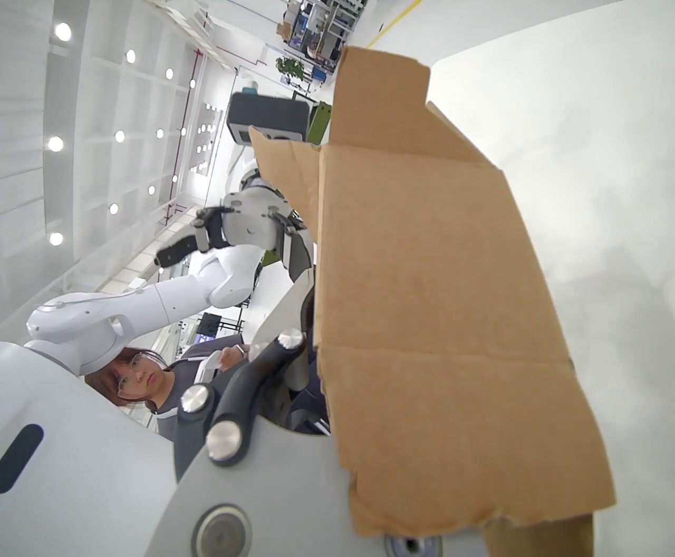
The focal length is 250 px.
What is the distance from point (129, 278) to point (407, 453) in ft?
22.39

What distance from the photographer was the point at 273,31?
5062 millimetres

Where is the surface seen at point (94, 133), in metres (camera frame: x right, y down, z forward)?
(-4.071, -2.262, 4.121)

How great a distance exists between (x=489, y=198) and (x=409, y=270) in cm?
4.8

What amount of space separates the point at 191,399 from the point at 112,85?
21.125 ft

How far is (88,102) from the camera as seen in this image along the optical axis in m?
3.83

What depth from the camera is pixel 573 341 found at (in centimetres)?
19.6

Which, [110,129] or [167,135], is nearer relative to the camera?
[110,129]

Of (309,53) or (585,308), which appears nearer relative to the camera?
(585,308)

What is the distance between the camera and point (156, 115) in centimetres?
541.9

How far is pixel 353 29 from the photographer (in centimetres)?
423.4

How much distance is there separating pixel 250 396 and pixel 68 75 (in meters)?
5.83

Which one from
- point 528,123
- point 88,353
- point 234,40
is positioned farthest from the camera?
point 234,40

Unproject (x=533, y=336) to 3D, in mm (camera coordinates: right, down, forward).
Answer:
(56, 20, 64)

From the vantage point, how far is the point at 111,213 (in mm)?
4948

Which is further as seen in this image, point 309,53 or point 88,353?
point 309,53

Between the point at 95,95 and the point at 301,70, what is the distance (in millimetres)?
3945

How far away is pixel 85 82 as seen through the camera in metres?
3.67

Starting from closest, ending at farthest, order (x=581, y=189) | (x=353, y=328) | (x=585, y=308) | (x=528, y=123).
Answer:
1. (x=353, y=328)
2. (x=585, y=308)
3. (x=581, y=189)
4. (x=528, y=123)

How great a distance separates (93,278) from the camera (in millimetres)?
4746

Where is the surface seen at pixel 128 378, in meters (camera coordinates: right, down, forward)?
(-0.618, 0.360, 0.742)

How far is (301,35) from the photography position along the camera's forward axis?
188.64 inches

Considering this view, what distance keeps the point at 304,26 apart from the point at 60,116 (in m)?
4.47
